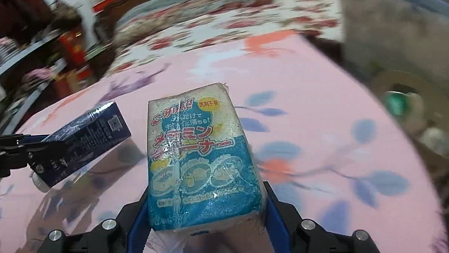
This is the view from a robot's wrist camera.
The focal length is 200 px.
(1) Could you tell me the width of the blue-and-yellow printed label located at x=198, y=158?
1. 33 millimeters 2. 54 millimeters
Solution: 2
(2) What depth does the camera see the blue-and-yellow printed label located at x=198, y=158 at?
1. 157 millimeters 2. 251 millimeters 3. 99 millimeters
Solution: 3
